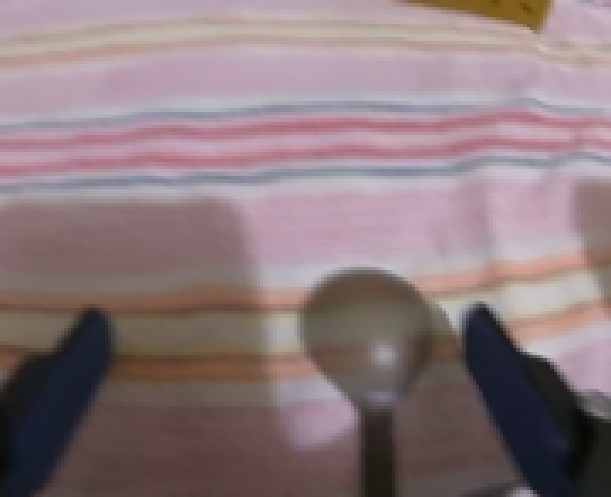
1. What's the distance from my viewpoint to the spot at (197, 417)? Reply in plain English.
The camera is 112 mm from the spot at (197, 417).
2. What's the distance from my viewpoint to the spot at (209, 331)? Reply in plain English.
That's 124 mm.
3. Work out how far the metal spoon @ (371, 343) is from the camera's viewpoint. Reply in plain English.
Around 123 mm.
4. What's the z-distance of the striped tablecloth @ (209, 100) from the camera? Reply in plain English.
Roughly 166 mm from the viewpoint.
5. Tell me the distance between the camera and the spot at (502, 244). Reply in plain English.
142 mm or so.
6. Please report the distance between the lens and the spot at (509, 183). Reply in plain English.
Roughly 154 mm.
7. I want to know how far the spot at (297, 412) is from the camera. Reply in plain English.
Roughly 114 mm from the viewpoint.
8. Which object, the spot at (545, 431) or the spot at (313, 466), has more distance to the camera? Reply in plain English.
The farther one is the spot at (313, 466).
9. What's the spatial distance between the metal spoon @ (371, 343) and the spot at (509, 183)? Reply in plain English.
Just about 80 mm.
